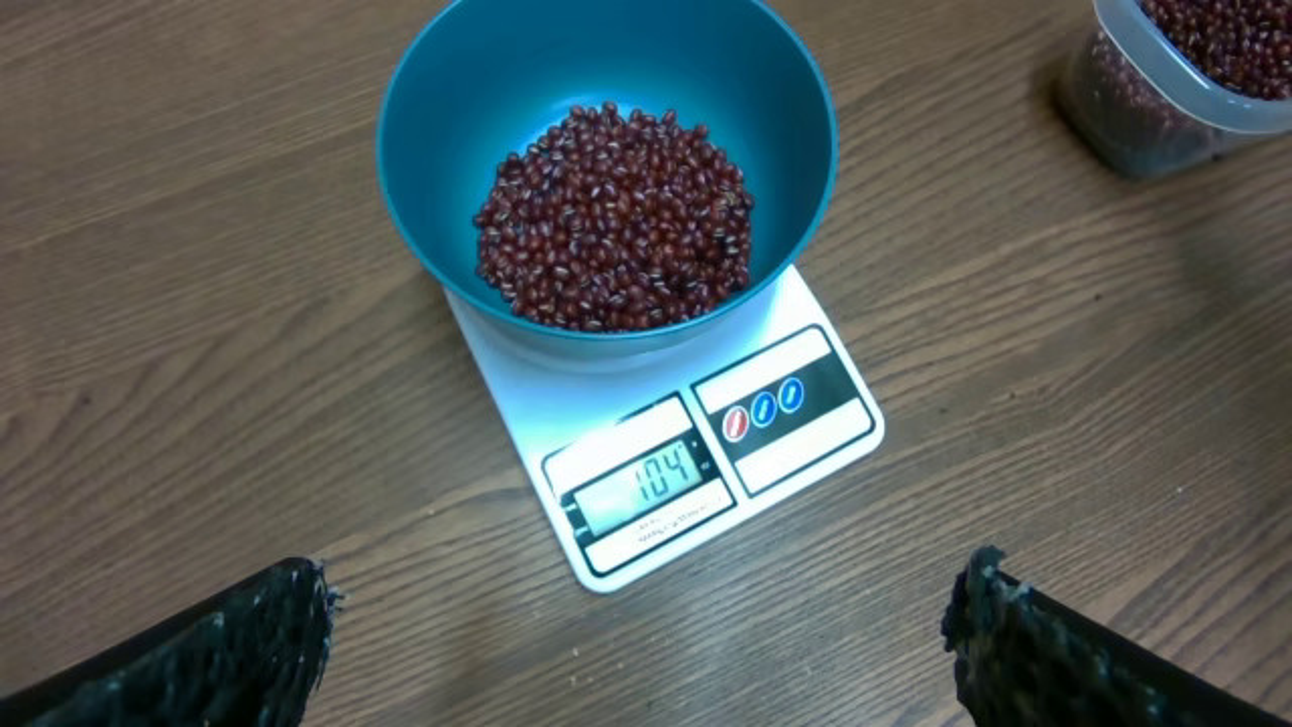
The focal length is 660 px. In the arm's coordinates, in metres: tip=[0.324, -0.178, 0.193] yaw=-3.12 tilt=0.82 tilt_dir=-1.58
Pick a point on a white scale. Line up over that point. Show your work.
White scale: at (675, 437)
Spot straight below the gripper: (630, 606)
Gap right in the picture ≈ 0.018 m
Gap up in the picture ≈ 0.070 m
Picture right, in the arm's axes = (cos(yaw), sin(yaw)) = (cos(-3.12), sin(-3.12)) = (-1.000, -0.022)
Picture up, in the arm's axes = (-sin(yaw), cos(yaw)) = (0.022, -1.000)
Move = gap right × picture right + gap up × picture up = 0.018 × (-1.000, -0.022) + 0.070 × (0.022, -1.000) = (-0.016, -0.070) m
Target = tip + move = (0.324, -0.178) + (-0.016, -0.070) = (0.308, -0.248) m
Length of the move = √((-0.016)² + (-0.070)²) = 0.072 m
Lined up before the move (within 0.02 m)? 0.072 ≥ 0.02, so no
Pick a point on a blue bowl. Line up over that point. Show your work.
Blue bowl: at (513, 59)
Spot straight below the gripper: (630, 606)
Gap right in the picture ≈ -0.056 m
Gap up in the picture ≈ 0.223 m
Picture right, in the arm's axes = (cos(yaw), sin(yaw)) = (cos(-3.12), sin(-3.12)) = (-1.000, -0.022)
Picture up, in the arm's axes = (-sin(yaw), cos(yaw)) = (0.022, -1.000)
Move = gap right × picture right + gap up × picture up = -0.056 × (-1.000, -0.022) + 0.223 × (0.022, -1.000) = (0.061, -0.222) m
Target = tip + move = (0.324, -0.178) + (0.061, -0.222) = (0.385, -0.400) m
Length of the move = √(0.061² + (-0.222)²) = 0.230 m
Lined up before the move (within 0.02 m)? 0.230 ≥ 0.02, so no
